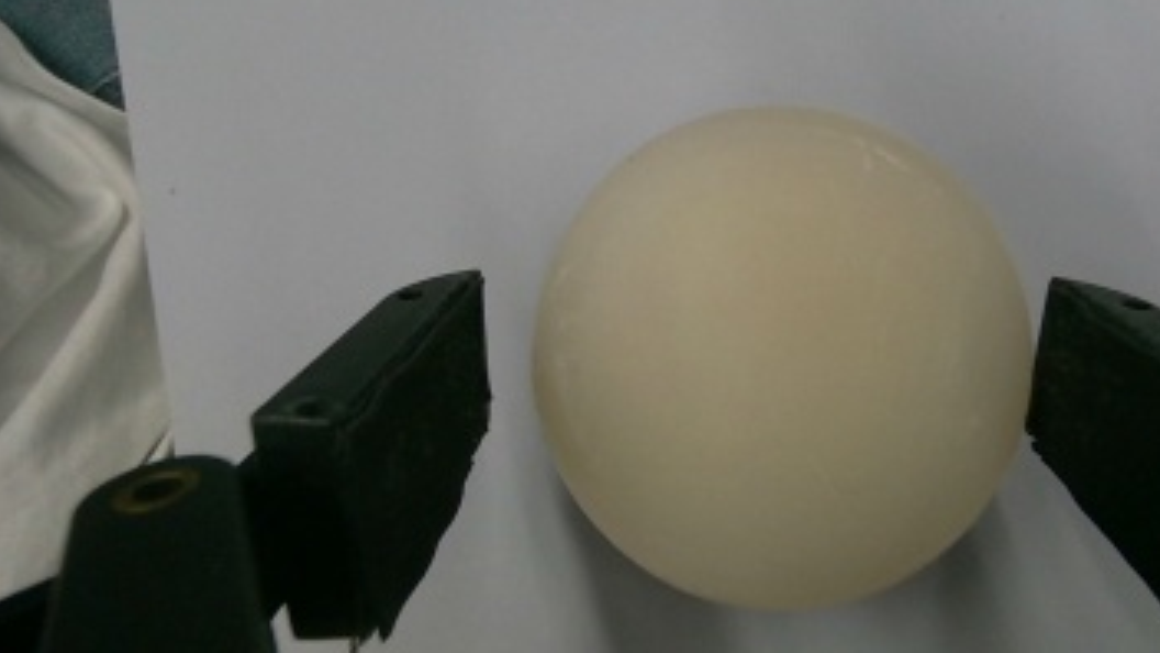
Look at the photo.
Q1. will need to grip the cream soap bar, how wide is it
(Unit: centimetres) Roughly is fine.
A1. ~6 cm

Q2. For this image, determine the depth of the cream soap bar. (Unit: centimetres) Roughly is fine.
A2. ~9 cm

